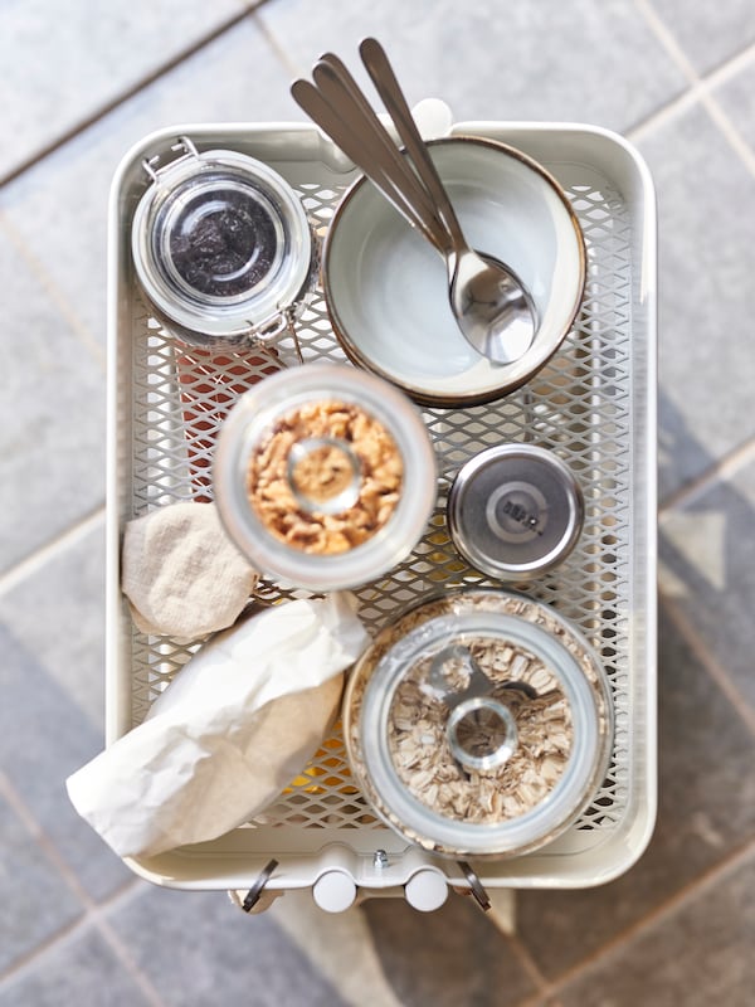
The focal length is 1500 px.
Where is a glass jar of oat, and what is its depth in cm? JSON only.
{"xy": [480, 724], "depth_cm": 71.7}
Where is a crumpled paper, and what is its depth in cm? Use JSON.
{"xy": [223, 729], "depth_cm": 71.5}
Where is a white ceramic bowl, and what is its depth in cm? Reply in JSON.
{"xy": [417, 282], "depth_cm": 75.2}
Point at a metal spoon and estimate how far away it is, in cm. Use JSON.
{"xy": [420, 200], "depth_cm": 72.0}
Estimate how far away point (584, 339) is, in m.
0.79
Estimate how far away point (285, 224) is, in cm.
74.6
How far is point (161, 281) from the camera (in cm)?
74.4
